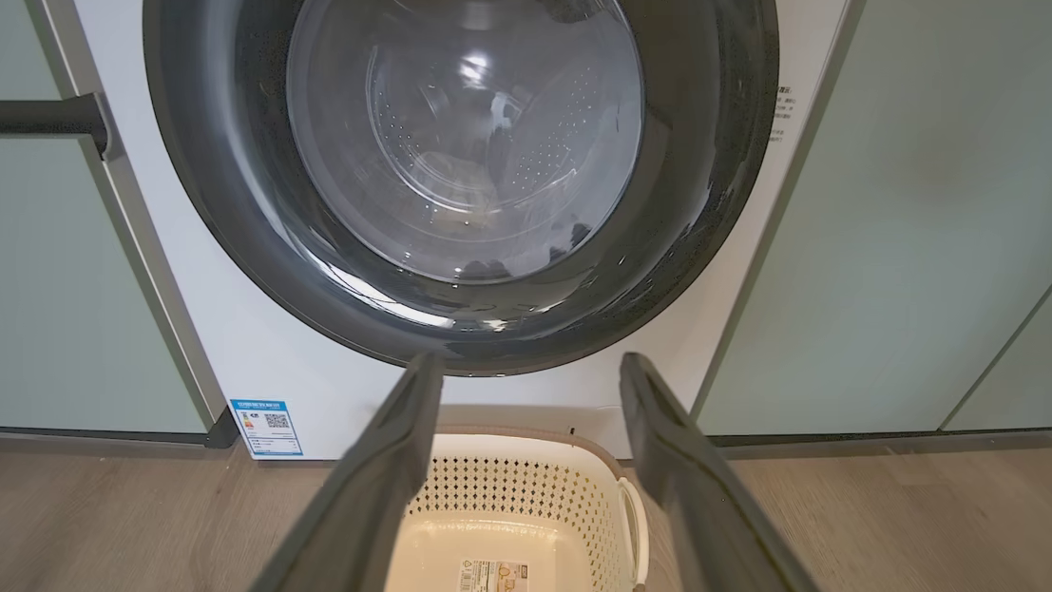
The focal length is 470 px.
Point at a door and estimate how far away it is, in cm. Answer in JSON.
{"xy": [708, 160], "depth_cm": 38.8}
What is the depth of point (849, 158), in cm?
43.1
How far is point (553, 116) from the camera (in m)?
0.410
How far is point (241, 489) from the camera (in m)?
0.652
